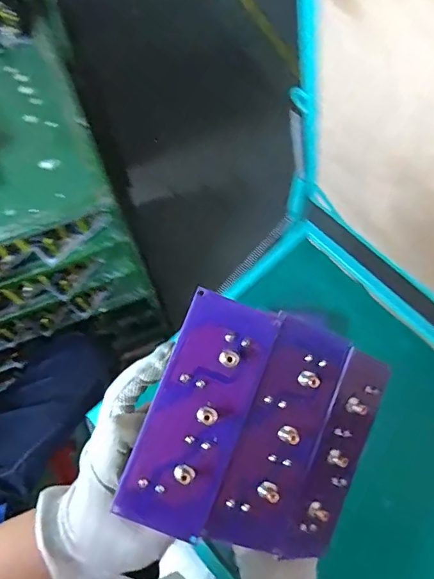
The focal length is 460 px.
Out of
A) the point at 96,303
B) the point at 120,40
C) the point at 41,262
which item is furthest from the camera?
the point at 120,40

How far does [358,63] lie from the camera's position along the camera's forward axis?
0.406m

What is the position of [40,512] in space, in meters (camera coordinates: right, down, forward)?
(-0.122, 0.153, 0.314)

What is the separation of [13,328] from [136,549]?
2.681ft

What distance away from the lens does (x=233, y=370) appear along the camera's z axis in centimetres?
27.0

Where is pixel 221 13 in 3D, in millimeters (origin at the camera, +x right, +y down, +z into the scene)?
(15, -852, 1413)

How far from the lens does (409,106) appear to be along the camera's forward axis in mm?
405

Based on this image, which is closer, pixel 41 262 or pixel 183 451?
pixel 183 451

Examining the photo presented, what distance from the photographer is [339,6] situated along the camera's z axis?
358mm

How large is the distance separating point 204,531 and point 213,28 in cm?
151.2

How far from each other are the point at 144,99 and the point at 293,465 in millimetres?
1535

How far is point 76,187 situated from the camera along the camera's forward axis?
69.0 centimetres

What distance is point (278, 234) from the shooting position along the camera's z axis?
2.950 ft

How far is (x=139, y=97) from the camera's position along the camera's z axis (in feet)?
5.138

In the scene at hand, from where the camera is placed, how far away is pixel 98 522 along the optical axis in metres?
0.276

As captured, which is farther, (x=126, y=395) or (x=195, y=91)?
(x=195, y=91)

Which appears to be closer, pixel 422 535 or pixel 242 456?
pixel 242 456

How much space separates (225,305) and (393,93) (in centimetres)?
27.2

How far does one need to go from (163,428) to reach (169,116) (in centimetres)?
152.3

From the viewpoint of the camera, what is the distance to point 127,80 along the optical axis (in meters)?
1.519

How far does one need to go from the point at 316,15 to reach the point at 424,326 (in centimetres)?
64.1

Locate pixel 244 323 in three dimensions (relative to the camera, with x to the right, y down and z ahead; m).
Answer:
(0.016, 0.020, 0.272)

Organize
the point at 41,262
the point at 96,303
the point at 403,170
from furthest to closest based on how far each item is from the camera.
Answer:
the point at 96,303 → the point at 41,262 → the point at 403,170
